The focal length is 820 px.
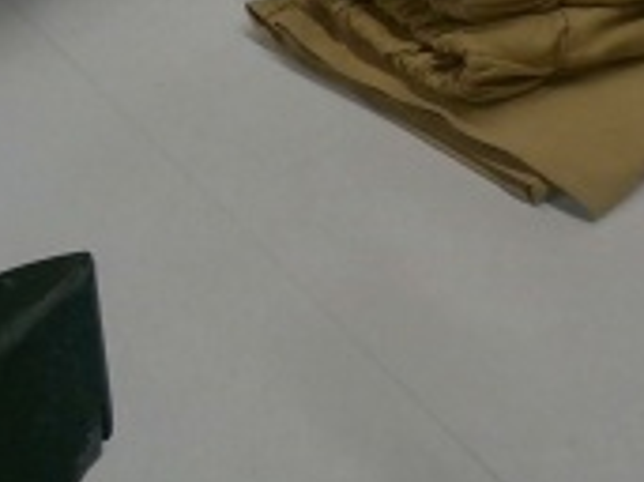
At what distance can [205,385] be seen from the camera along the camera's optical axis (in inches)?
8.49

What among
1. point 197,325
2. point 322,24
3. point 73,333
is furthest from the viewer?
point 322,24

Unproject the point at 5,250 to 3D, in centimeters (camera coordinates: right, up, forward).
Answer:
(-9.3, -0.3, 25.6)

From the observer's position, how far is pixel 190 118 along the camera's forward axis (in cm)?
27.3

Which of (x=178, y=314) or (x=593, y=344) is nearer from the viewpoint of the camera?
(x=593, y=344)

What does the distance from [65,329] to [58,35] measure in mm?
251

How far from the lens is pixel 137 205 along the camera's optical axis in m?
0.26

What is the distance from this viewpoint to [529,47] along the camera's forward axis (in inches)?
9.08

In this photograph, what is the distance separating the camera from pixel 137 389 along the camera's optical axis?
219 millimetres

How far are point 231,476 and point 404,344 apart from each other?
53 millimetres

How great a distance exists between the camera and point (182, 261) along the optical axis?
9.45 inches

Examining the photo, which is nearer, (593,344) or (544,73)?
(593,344)

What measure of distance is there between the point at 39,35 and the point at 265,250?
0.461 feet

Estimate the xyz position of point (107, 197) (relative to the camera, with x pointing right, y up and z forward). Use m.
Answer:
(-0.065, 0.013, 0.261)

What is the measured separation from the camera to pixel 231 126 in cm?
26.8

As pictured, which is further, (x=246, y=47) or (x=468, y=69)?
(x=246, y=47)

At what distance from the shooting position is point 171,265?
240 millimetres

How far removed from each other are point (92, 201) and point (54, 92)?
0.185 ft

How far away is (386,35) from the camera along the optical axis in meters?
0.26

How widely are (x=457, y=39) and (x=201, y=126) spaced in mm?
89

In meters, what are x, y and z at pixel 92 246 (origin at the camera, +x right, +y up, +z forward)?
(-0.067, -0.002, 0.251)

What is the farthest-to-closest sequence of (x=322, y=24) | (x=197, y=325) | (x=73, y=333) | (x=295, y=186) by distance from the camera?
1. (x=322, y=24)
2. (x=295, y=186)
3. (x=197, y=325)
4. (x=73, y=333)
